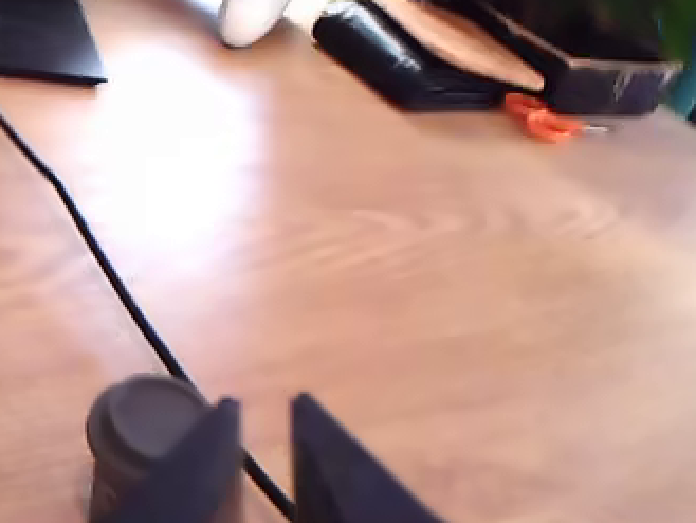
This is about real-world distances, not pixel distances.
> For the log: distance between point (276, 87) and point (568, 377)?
257 millimetres.
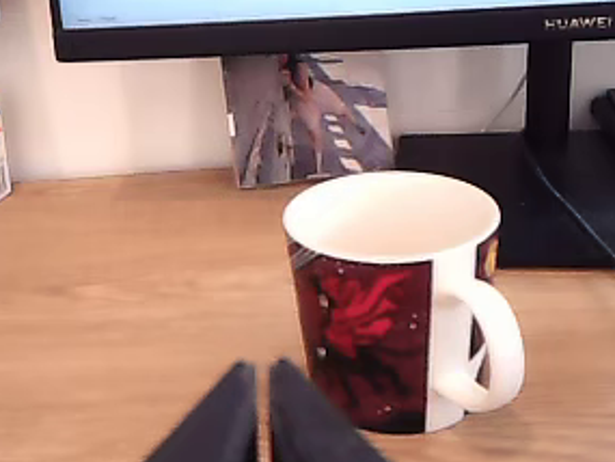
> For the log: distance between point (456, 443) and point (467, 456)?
8 millimetres.
